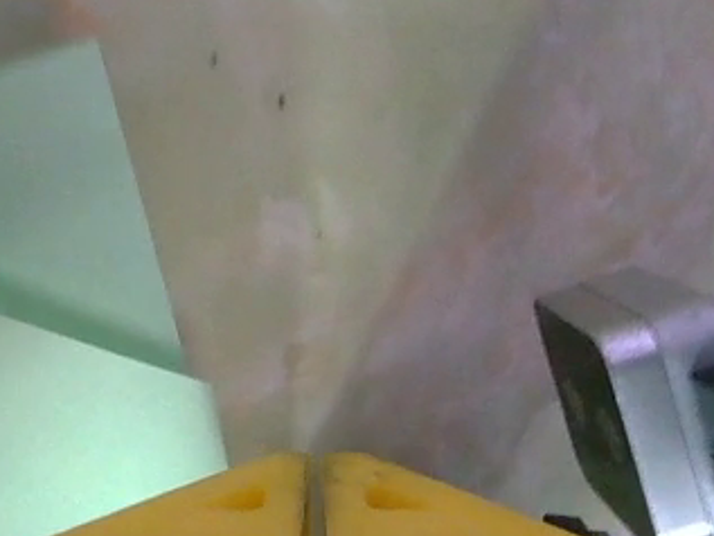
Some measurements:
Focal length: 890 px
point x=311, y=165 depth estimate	6.6in
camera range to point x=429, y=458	8.3in
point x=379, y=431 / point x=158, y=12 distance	4.1in
